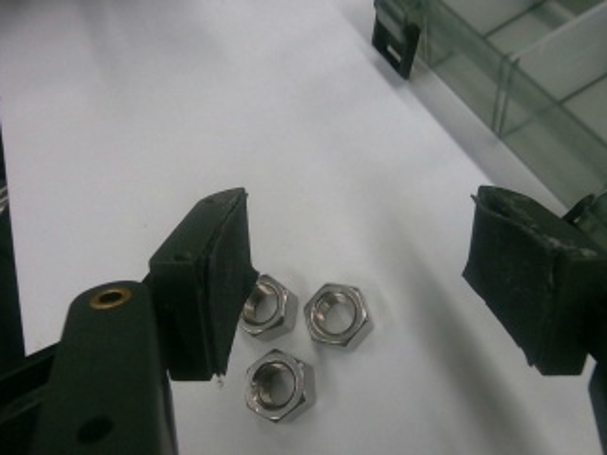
the nuts @ 287,385 observed depth (centimeters) ... 13.6
pixel 329,162 camera range (centimeters) ... 17.6
lens-to-pixel 342,270 distance (centimeters) ... 15.4
camera range gap pixel 29,95 over pixel 590,101 (centimeters) ... 11.7
